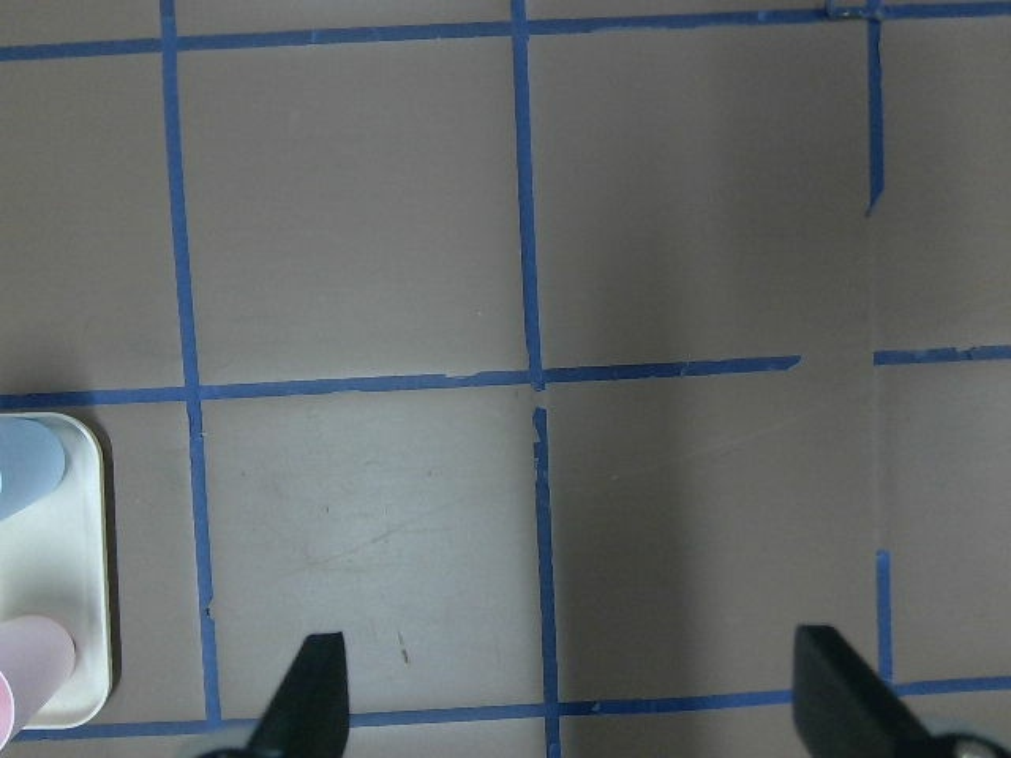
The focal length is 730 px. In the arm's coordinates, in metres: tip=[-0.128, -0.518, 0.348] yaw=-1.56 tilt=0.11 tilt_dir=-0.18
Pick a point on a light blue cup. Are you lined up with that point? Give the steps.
Light blue cup: at (33, 458)
Spot straight below the gripper: (522, 461)
Gap right in the image ~ -0.314 m
Gap up in the image ~ 0.013 m
Image right, in the arm's axes = (cos(yaw), sin(yaw)) = (cos(-1.56), sin(-1.56)) = (0.011, -1.000)
Image up, in the arm's axes = (-sin(yaw), cos(yaw)) = (1.000, 0.011)
Move = gap right * image right + gap up * image up = -0.314 * (0.011, -1.000) + 0.013 * (1.000, 0.011) = (0.010, 0.314) m
Goal = tip + move = (-0.128, -0.518) + (0.010, 0.314) = (-0.118, -0.204) m
Length of the move = sqrt(0.010**2 + 0.314**2) = 0.314 m
Lined up (within 0.02 m)? 0.314 >= 0.02, so no
